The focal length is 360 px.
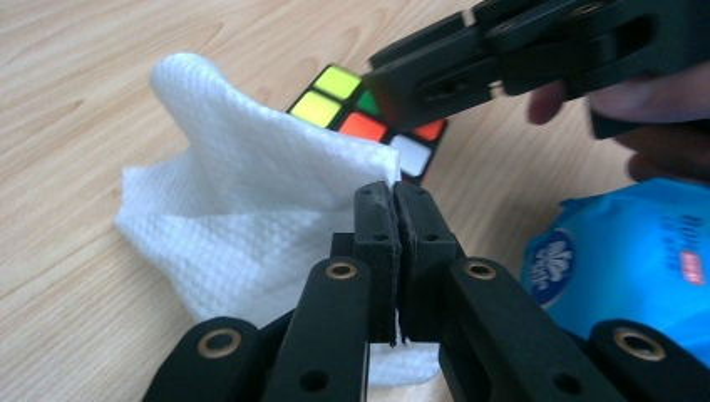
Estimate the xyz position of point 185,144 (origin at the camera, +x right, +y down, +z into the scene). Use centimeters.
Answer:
(-8.6, -2.9, 18.4)

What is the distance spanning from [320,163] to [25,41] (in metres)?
0.217

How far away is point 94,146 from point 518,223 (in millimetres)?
219

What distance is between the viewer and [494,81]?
11.3 centimetres

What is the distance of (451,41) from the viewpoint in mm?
111

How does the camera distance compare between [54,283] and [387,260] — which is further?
[54,283]

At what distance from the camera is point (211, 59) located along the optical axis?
219mm

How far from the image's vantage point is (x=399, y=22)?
0.273 meters

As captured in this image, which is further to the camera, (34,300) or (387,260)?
(34,300)

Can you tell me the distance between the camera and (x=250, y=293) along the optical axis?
107 mm

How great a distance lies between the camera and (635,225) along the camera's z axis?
0.414 ft

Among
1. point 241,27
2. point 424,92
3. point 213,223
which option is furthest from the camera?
point 241,27

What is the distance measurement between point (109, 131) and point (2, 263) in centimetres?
7.3

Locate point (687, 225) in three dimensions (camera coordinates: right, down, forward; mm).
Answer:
(115, 8, 125)

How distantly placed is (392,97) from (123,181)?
12.9 centimetres

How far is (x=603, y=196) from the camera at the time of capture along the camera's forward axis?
0.138m

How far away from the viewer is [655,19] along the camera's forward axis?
0.082 m

